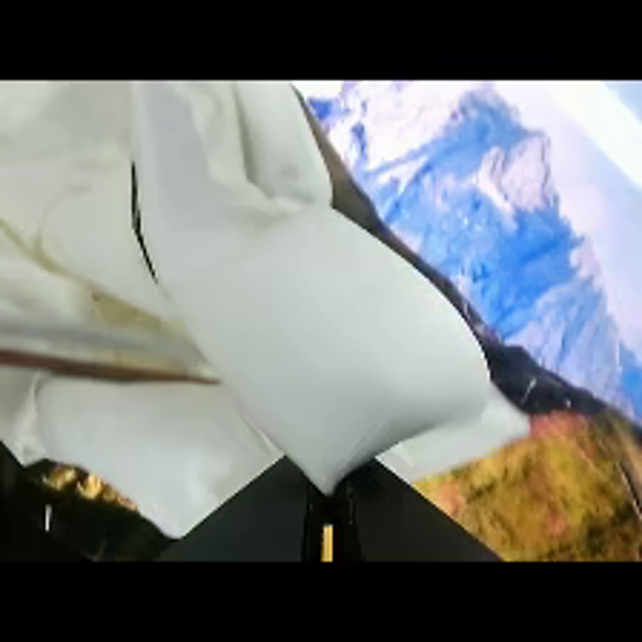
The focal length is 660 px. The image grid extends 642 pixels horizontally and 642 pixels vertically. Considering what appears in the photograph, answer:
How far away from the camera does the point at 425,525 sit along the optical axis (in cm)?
12.1

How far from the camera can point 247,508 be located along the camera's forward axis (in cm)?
12.5

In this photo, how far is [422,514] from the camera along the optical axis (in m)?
0.126

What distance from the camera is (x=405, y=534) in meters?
0.116

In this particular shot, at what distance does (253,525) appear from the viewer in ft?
0.384

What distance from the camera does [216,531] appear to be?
11.6 cm

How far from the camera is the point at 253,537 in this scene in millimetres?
113
